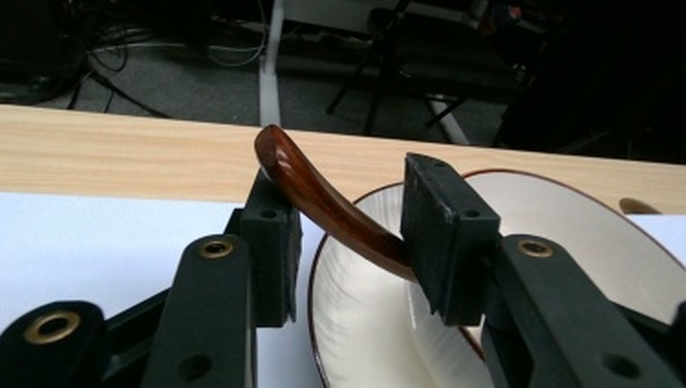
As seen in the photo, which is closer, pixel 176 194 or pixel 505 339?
pixel 505 339

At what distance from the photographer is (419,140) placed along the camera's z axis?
4.955ft

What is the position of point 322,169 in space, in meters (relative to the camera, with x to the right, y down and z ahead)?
(-0.016, -0.019, 0.300)

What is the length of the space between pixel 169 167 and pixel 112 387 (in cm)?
22.5

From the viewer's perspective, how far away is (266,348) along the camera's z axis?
0.17 meters

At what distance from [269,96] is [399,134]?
501 mm

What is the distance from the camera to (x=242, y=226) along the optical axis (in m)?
0.08

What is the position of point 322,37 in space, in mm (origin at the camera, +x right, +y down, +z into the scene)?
(-96, -734, 1847)

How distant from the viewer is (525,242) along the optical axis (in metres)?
0.08

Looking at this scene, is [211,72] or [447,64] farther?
[211,72]

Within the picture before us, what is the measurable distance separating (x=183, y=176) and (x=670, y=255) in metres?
0.26

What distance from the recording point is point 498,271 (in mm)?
75

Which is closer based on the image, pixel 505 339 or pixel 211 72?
pixel 505 339

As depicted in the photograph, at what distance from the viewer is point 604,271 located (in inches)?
7.14

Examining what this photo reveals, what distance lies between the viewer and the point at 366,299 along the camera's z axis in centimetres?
19.1

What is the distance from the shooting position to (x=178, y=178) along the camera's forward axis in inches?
10.12

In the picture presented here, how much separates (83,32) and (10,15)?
29.7 centimetres
